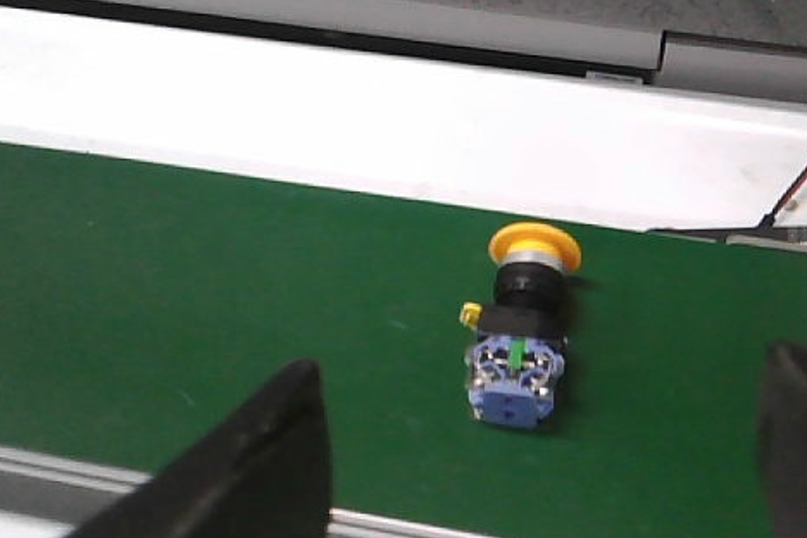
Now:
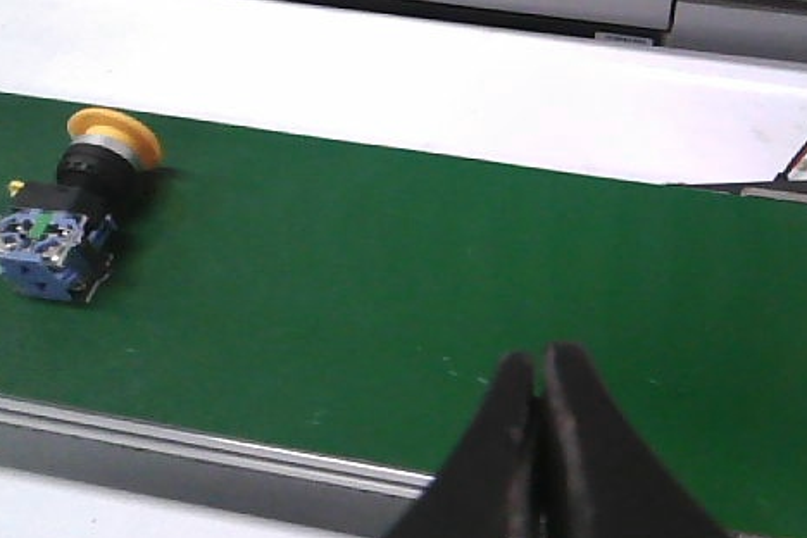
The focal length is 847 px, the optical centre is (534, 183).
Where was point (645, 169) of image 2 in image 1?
[635, 211]
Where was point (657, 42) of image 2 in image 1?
[647, 81]
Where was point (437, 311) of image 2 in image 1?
[428, 362]
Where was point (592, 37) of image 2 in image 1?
[583, 76]
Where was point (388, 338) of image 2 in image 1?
[380, 390]
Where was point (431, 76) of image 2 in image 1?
[425, 117]
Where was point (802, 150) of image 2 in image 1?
[789, 191]
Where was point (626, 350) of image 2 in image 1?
[614, 401]
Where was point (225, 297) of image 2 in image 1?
[219, 348]
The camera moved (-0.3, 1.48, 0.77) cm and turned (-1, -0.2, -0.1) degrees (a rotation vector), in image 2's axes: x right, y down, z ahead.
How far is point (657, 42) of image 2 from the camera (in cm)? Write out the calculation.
Same point in image 1: (647, 81)
Lens distortion: small
Without the rotation = (647, 81) rotated by (1, 0.2, 0.1) degrees = (650, 66)
Disparity in y = 66 - 42 = 24 px
Pixels from centre = 66 - 183 = -117 px
Depth = (focal length · move down - pixels from centre · move ahead) / disparity = (847 · 1.48 - (-117) · 0.77) / 24 = (1253.56 - (-90.09)) / 24 = 1343.65 / 24 = 56.0 cm
